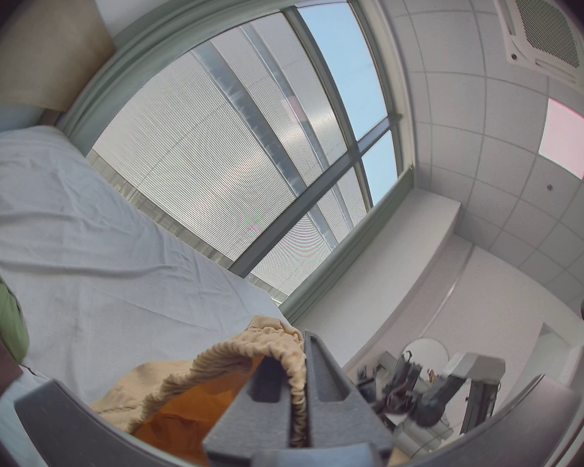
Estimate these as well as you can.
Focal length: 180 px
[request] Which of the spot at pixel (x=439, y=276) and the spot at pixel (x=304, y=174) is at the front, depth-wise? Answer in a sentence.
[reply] Of the spot at pixel (x=439, y=276) and the spot at pixel (x=304, y=174), the one in front from the camera's view is the spot at pixel (x=304, y=174).
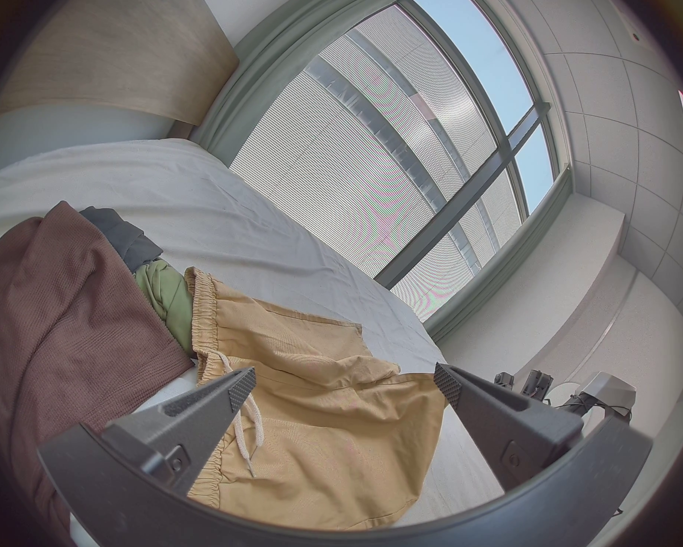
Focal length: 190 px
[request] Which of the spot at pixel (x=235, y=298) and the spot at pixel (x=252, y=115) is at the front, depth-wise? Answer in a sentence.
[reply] Of the spot at pixel (x=235, y=298) and the spot at pixel (x=252, y=115), the one in front from the camera's view is the spot at pixel (x=235, y=298).
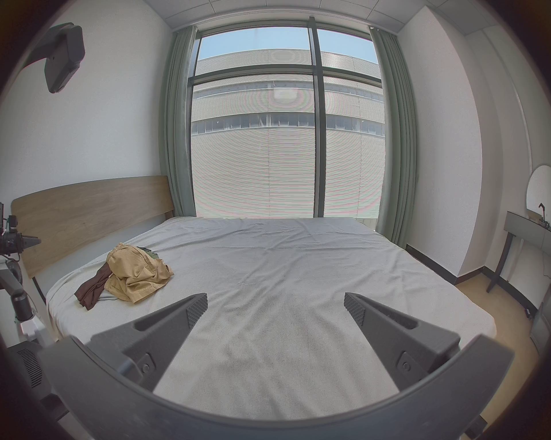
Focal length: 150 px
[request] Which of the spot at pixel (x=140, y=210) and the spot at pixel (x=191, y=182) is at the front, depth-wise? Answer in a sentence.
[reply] Of the spot at pixel (x=140, y=210) and the spot at pixel (x=191, y=182), the one in front from the camera's view is the spot at pixel (x=140, y=210).
